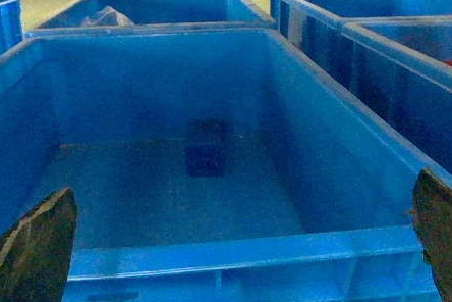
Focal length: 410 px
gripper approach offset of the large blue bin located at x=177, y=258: 0.027 metres
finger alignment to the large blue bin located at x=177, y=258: 0.018 metres to the left, 0.052 metres down
